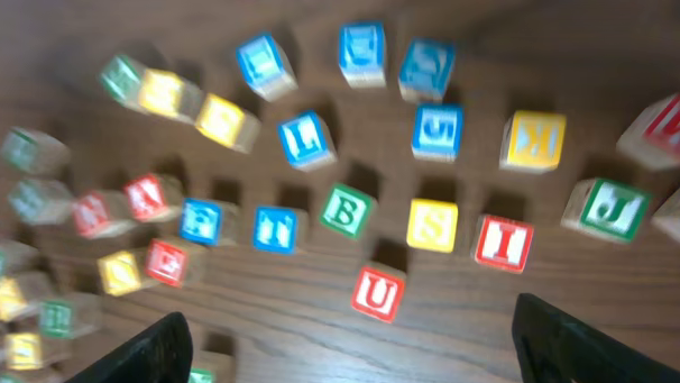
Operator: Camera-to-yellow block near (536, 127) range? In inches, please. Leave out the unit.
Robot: 8.9
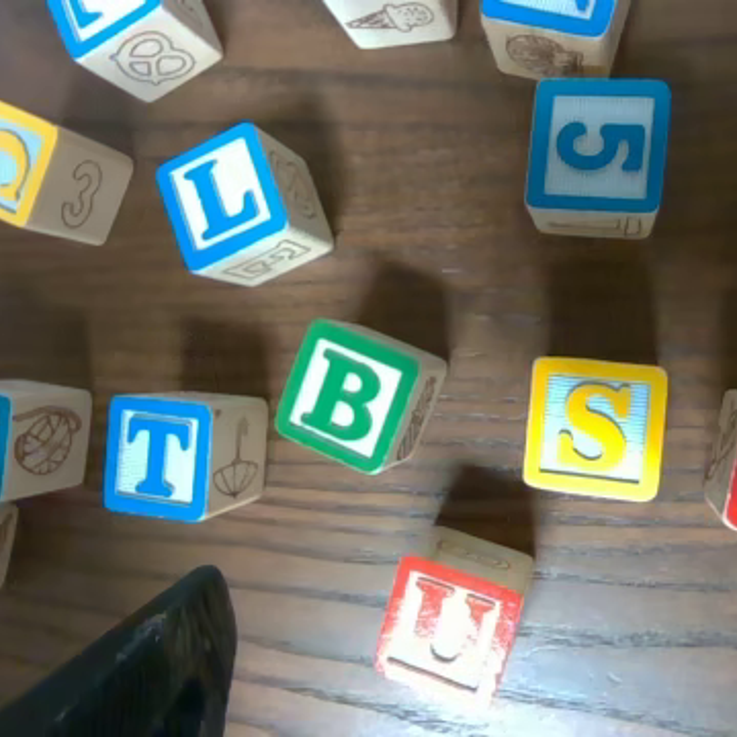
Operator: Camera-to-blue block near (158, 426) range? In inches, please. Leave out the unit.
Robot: 6.7
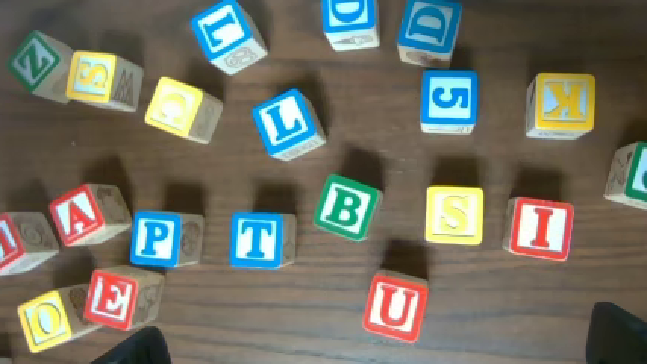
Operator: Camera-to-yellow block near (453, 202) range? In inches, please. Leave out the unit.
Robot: 10.4
